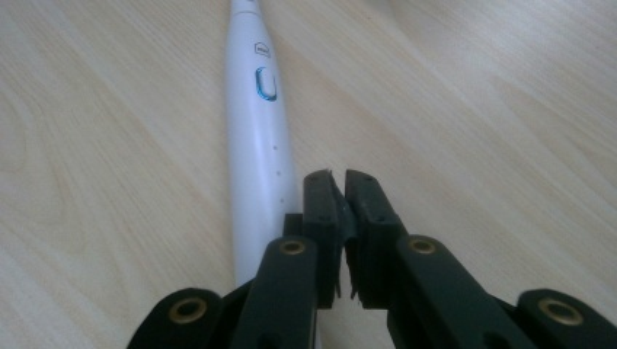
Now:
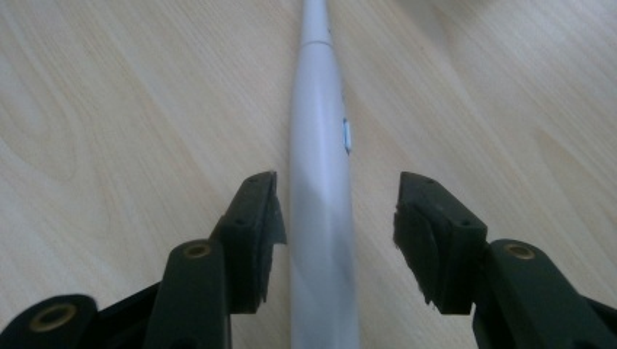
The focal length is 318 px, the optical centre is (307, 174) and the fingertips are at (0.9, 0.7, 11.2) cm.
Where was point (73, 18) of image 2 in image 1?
[24, 22]
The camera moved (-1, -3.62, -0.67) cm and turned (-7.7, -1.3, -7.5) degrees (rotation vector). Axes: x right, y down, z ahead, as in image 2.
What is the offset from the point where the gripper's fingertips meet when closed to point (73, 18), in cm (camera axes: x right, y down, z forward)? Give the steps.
Same point in image 1: (24, 22)
Lens distortion: small
Without the rotation = (24, 22) rotated by (7.7, 1.3, 7.5) degrees = (40, -70)
Disparity in y = -70 − 18 = -88 px
Pixels from centre = -70 − 174 = -244 px
Depth = (focal length × move down − pixels from centre × move ahead) / disparity = (318 × (-3.62) − (-244) × (-0.67)) / (-88) = (-1151.16 − 163.48) / (-88) = -1314.64 / (-88) = 14.9 cm
Right of the camera ≈ -11.1 cm
Down from the camera ≈ -7.4 cm
From the fingertips = (right, down, depth) − fingertips = (-11.1, -7.4, 14.9) − (0.9, 0.7, 11.2) = (-12.0, -8.1, 3.7) cm
Between the fingers? no
